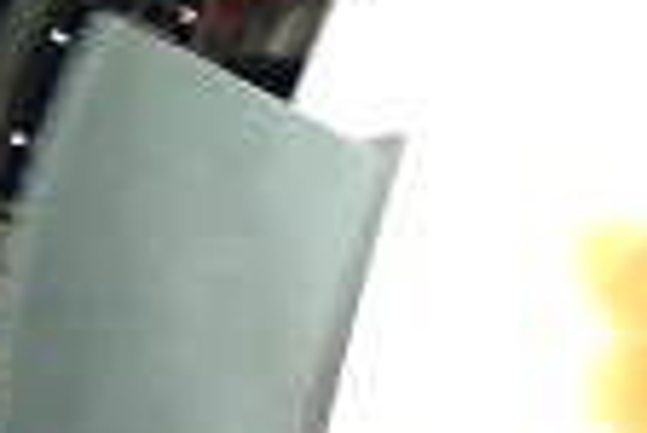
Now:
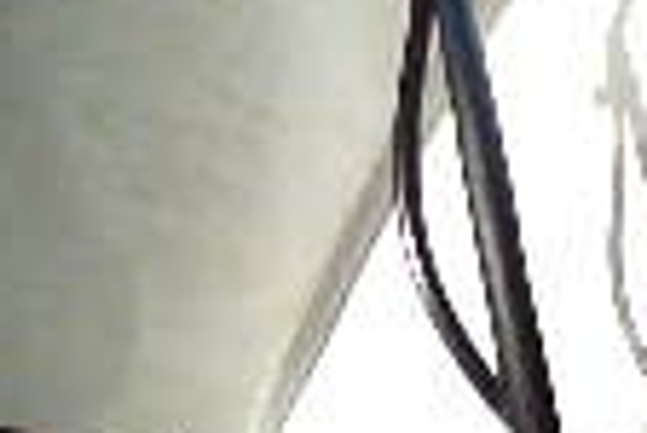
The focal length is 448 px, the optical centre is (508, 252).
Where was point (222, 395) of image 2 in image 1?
out of view
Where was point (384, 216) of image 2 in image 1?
out of view
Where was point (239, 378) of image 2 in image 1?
out of view
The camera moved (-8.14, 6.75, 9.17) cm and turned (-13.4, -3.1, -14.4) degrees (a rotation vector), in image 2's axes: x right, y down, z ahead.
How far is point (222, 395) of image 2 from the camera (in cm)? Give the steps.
Same point in image 1: out of view, so can't triangulate
Depth ≈ 13.8 cm
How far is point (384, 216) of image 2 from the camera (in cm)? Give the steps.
Same point in image 1: out of view, so can't triangulate
Depth ≈ 13.9 cm
